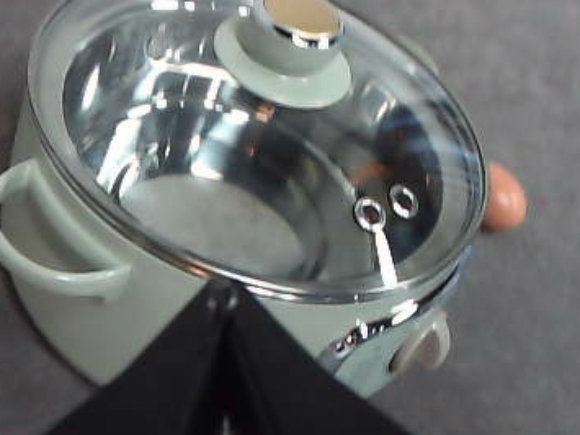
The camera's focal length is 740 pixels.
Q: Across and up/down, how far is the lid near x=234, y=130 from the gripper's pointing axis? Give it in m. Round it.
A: Go 0.01 m to the right and 0.08 m down.
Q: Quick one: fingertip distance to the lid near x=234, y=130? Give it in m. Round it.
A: 0.36 m in a straight line.
